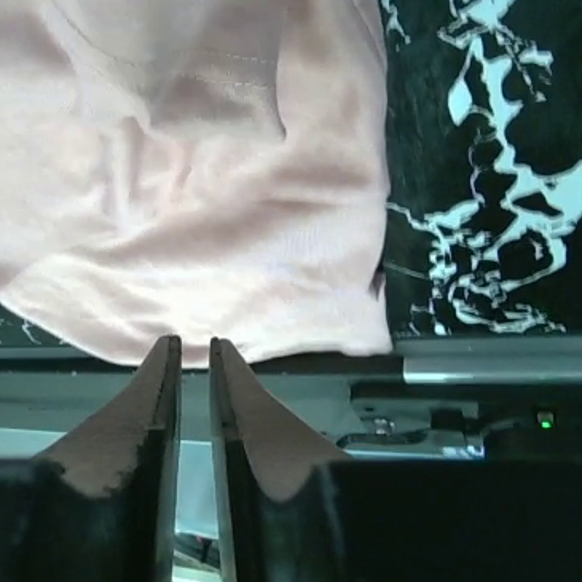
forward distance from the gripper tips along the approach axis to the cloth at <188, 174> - 9 cm
